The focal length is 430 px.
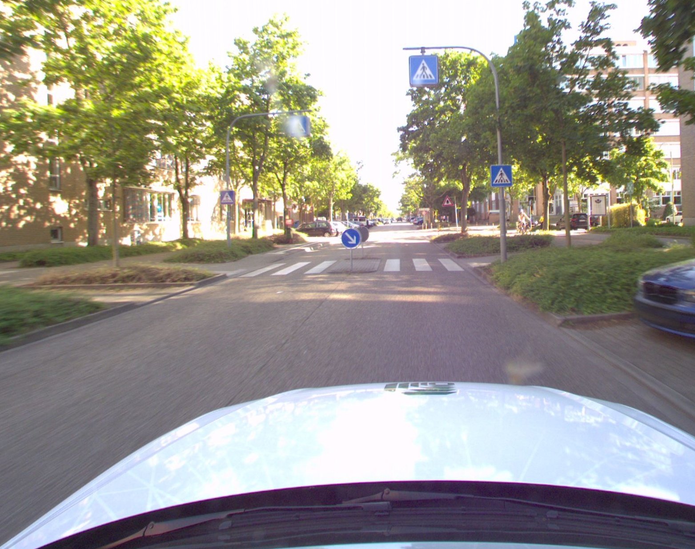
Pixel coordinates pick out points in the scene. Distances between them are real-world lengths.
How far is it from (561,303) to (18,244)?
23.8 metres

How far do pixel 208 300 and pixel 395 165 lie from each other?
48.9m

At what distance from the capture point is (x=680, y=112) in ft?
32.4

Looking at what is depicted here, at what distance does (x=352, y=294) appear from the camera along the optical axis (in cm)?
916

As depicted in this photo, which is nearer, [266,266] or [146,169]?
[146,169]

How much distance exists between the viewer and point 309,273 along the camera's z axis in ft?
44.1

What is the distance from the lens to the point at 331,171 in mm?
49203

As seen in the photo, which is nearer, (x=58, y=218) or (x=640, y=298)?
(x=640, y=298)

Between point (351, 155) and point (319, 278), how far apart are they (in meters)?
37.1

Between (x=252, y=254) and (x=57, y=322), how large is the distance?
1331cm

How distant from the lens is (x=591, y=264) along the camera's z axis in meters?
6.60

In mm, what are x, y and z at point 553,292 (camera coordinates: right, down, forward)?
(3336, 295, 6580)

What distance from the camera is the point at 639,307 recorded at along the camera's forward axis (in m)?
4.84

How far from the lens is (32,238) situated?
22745 millimetres

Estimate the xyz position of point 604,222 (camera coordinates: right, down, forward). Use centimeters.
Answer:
(1775, -343, 2709)

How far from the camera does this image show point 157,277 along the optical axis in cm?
1256

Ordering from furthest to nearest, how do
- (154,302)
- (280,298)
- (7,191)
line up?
(7,191)
(154,302)
(280,298)

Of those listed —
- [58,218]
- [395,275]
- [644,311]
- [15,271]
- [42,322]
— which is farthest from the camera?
[58,218]

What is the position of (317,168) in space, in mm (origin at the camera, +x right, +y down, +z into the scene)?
(-3051, -11790, 48419)

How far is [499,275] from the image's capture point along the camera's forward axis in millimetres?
9789

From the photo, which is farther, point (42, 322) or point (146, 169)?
point (146, 169)

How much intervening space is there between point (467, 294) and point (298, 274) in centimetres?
615

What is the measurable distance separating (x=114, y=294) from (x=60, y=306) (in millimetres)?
3419
